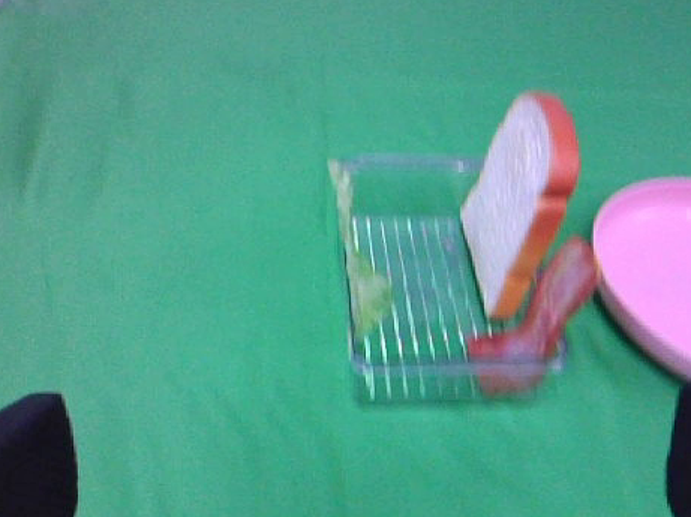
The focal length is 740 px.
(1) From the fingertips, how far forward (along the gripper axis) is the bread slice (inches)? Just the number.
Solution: 14
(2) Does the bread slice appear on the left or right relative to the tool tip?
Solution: right
